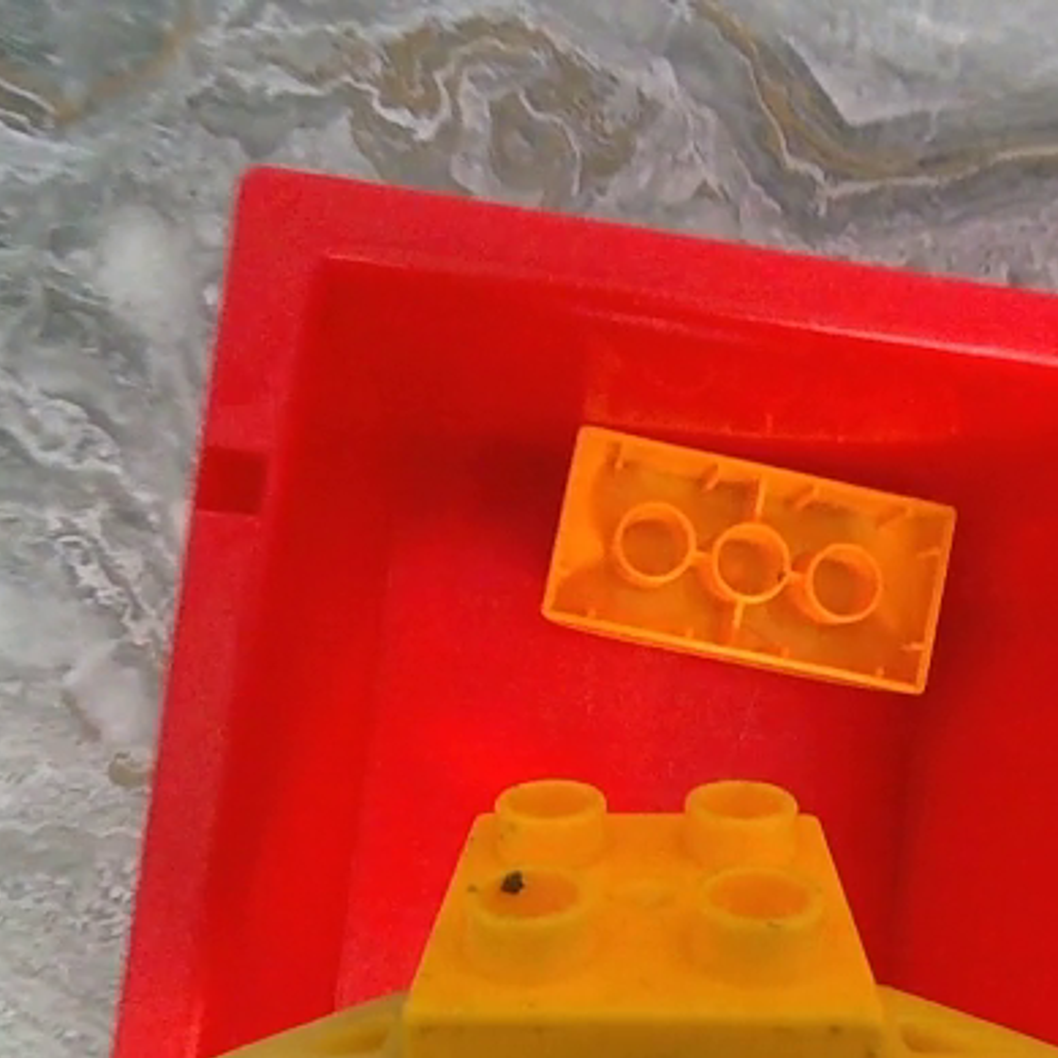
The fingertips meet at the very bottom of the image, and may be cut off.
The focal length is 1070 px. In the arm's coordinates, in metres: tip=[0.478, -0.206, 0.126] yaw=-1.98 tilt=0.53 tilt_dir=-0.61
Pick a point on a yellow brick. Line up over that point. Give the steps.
Yellow brick: at (651, 939)
Going straight down, the gripper lands at: (637, 1055)
Error right in the image ≈ -0.002 m
Error up in the image ≈ 0.014 m
Image right, in the arm's axes = (cos(yaw), sin(yaw)) = (cos(-1.98), sin(-1.98)) = (-0.398, -0.917)
Image up, in the arm's axes = (-sin(yaw), cos(yaw)) = (0.917, -0.398)
Move = error right · image right + error up · image up = -0.002 · (-0.398, -0.917) + 0.014 · (0.917, -0.398) = (0.014, -0.004) m
Goal = tip + move = (0.478, -0.206) + (0.014, -0.004) = (0.492, -0.210) m
Length of the move = √(0.014² + (-0.004)²) = 0.015 m
Lined up before the move (within 0.02 m)? 0.015 < 0.02, so yes
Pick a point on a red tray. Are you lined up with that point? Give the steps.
Red tray: at (741, 276)
Going straight down, the gripper lands at: (637, 1055)
Error right in the image ≈ 0.015 m
Error up in the image ≈ 0.079 m
Image right, in the arm's axes = (cos(yaw), sin(yaw)) = (cos(-1.98), sin(-1.98)) = (-0.398, -0.917)
Image up, in the arm's axes = (-sin(yaw), cos(yaw)) = (0.917, -0.398)
Move = error right · image right + error up · image up = 0.015 · (-0.398, -0.917) + 0.079 · (0.917, -0.398) = (0.066, -0.045) m
Goal = tip + move = (0.478, -0.206) + (0.066, -0.045) = (0.544, -0.251) m
Length of the move = √(0.066² + (-0.045)²) = 0.080 m
Lined up (within 0.02 m)? 0.080 ≥ 0.02, so no
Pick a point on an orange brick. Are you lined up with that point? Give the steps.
Orange brick: at (752, 558)
Going straight down, the gripper lands at: (637, 1055)
Error right in the image ≈ 0.026 m
Error up in the image ≈ 0.055 m
Image right, in the arm's axes = (cos(yaw), sin(yaw)) = (cos(-1.98), sin(-1.98)) = (-0.398, -0.917)
Image up, in the arm's axes = (-sin(yaw), cos(yaw)) = (0.917, -0.398)
Move = error right · image right + error up · image up = 0.026 · (-0.398, -0.917) + 0.055 · (0.917, -0.398) = (0.040, -0.046) m
Goal = tip + move = (0.478, -0.206) + (0.040, -0.046) = (0.518, -0.252) m
Length of the move = √(0.040² + (-0.046)²) = 0.061 m
Lined up (within 0.02 m)? 0.061 ≥ 0.02, so no
